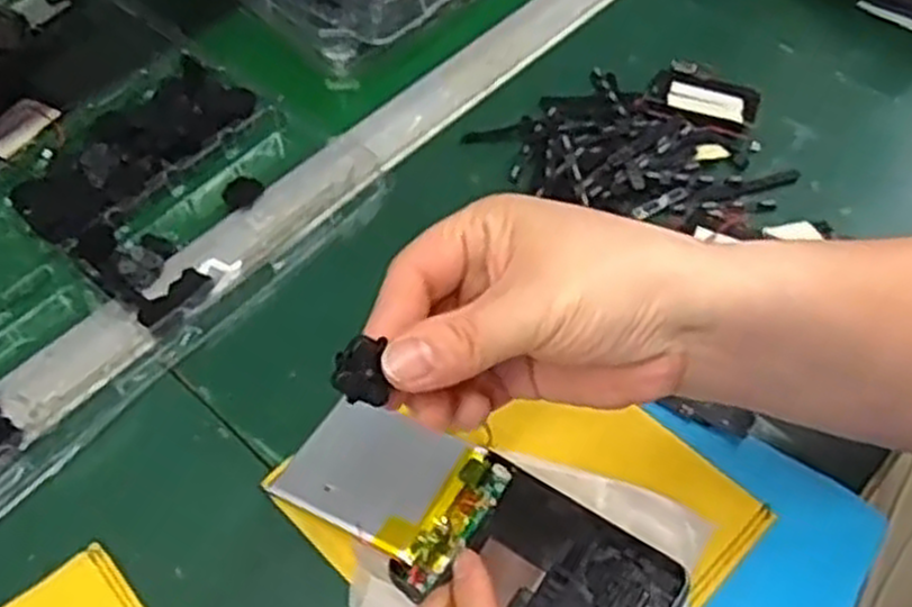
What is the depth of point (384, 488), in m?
0.388
